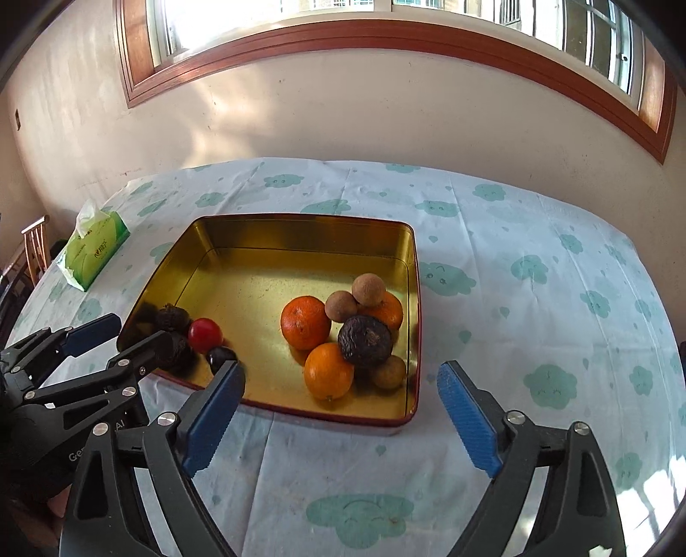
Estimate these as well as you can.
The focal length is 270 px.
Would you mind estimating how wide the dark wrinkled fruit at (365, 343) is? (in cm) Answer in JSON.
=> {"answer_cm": 3.6}
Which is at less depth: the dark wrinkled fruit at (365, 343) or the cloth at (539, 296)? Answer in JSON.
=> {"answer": "dark wrinkled fruit"}
